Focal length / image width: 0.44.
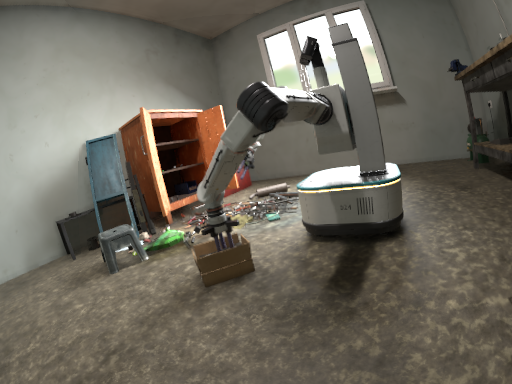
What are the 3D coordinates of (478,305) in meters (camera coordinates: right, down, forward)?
(0.569, 0.290, 0.326)

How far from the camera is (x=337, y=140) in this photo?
92.8 centimetres

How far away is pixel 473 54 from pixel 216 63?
3837 millimetres

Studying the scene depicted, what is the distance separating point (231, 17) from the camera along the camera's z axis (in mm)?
2725

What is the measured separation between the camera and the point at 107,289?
84.9 cm

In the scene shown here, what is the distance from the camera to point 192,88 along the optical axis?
2946 millimetres

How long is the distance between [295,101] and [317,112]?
0.634ft

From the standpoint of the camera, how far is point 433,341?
0.313 meters

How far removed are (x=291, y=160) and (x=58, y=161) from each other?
2.844 meters

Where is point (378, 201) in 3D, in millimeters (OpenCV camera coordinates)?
(482, 37, 806)

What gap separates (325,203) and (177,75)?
2.786 meters

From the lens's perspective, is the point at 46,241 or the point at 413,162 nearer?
the point at 46,241

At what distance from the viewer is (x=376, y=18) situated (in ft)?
6.582

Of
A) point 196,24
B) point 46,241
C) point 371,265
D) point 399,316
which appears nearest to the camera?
point 399,316

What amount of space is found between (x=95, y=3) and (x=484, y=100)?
4.649 metres

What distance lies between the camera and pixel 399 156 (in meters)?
2.404

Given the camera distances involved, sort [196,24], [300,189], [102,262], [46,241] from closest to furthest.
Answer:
[300,189] < [102,262] < [46,241] < [196,24]

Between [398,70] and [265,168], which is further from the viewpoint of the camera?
[265,168]

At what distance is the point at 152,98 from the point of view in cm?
238.0

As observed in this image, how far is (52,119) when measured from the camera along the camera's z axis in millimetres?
1395

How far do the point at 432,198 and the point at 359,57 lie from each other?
3.111 ft

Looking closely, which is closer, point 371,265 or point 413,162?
point 371,265

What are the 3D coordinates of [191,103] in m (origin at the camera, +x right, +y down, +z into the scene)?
(-0.901, -1.237, 2.926)
